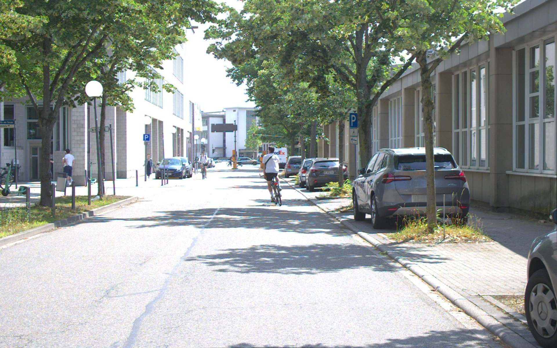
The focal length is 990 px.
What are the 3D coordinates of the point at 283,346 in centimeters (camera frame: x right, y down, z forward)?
(6, 141, 802)

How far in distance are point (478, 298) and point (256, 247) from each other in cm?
656

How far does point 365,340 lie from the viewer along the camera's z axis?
8.25 m

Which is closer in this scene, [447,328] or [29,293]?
[447,328]

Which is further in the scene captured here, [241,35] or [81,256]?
[241,35]

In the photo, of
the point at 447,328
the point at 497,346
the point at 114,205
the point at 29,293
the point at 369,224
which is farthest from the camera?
the point at 114,205

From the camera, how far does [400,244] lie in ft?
54.6

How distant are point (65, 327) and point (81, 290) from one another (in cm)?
228

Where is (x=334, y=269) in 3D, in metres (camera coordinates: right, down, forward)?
(0.77, 1.31, 13.29)

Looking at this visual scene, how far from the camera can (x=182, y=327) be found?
886 centimetres

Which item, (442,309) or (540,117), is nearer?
(442,309)

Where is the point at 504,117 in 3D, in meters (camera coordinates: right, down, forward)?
(5.72, -1.31, 24.93)

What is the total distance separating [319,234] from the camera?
1926cm

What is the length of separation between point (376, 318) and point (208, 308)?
171cm

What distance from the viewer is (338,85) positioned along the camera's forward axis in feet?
99.0

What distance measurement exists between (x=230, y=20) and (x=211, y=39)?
3.02ft

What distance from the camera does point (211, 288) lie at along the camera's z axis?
445 inches

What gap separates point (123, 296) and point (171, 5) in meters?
17.9

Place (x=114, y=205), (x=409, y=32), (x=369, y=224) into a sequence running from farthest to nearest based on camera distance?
(x=114, y=205)
(x=369, y=224)
(x=409, y=32)

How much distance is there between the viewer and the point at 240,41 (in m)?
27.0

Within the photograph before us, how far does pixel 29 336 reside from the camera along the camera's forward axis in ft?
27.7

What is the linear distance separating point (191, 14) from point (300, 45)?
349 centimetres

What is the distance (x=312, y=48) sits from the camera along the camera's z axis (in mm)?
28391
